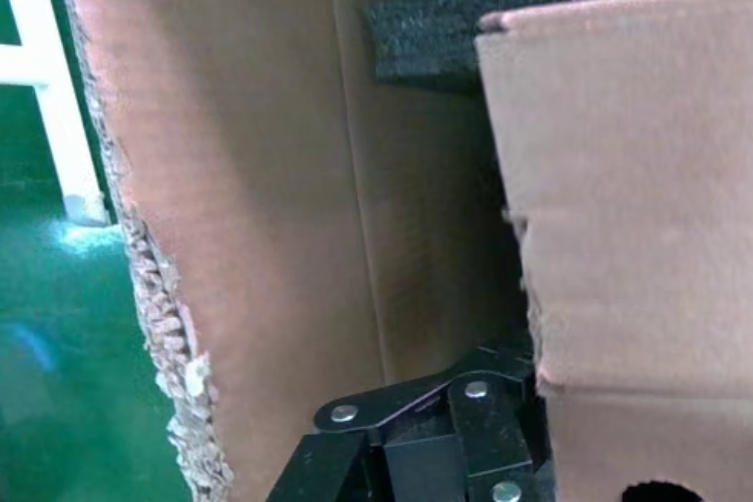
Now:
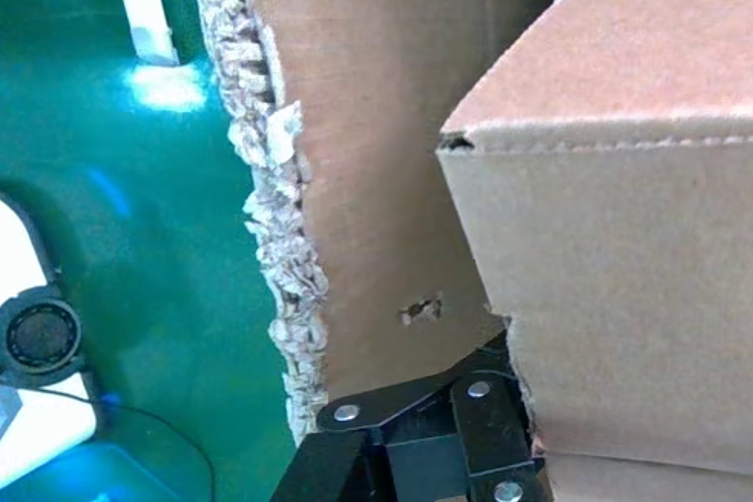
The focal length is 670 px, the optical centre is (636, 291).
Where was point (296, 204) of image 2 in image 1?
[202, 409]
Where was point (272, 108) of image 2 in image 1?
[182, 344]
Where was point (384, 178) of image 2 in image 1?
[275, 374]
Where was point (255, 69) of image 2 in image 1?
[169, 320]
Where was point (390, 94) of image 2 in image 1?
[279, 310]
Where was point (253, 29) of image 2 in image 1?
[168, 294]
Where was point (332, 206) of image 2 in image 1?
[231, 405]
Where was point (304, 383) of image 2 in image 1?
out of view
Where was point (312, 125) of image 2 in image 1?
[214, 349]
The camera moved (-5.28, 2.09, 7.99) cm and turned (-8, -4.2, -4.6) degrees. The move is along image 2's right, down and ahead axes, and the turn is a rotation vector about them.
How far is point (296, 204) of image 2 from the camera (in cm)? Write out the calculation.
In image 1: (202, 409)
Lens distortion: small
Corrected for the turn = (202, 409) rotated by (8, 4.2, 4.6) degrees = (269, 280)
Disparity in y = 280 − 204 = 76 px
Pixels from centre = 280 − 291 = -11 px
Depth = (focal length × move down − pixels from centre × move ahead) / disparity = (670 × 2.09 − (-11) × 7.99) / 76 = (1400.3 − (-87.89)) / 76 = 1488.19 / 76 = 19.6 cm
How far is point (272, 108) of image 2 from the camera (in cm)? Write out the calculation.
In image 1: (182, 344)
Lens distortion: small
Corrected for the turn = (182, 344) rotated by (8, 4.2, 4.6) degrees = (250, 217)
Disparity in y = 217 − 108 = 109 px
Pixels from centre = 217 − 291 = -74 px
Depth = (focal length × move down − pixels from centre × move ahead) / disparity = (670 × 2.09 − (-74) × 7.99) / 109 = (1400.3 − (-591.26)) / 109 = 1991.56 / 109 = 18.3 cm
